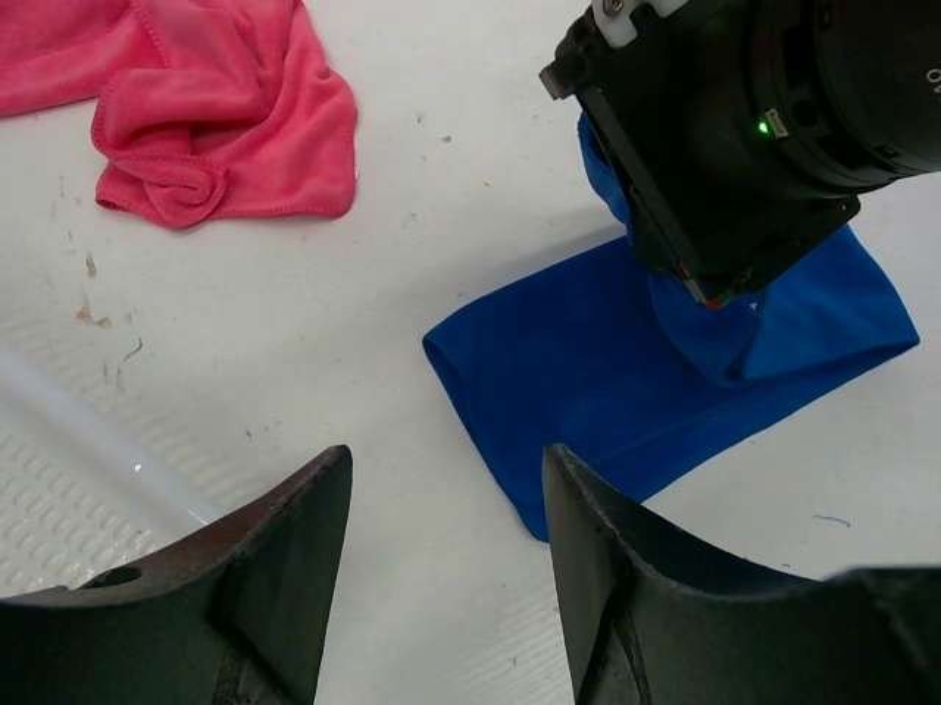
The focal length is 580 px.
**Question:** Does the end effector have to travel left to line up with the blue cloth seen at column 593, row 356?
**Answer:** No

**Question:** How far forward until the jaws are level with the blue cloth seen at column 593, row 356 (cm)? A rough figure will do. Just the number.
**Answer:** 17

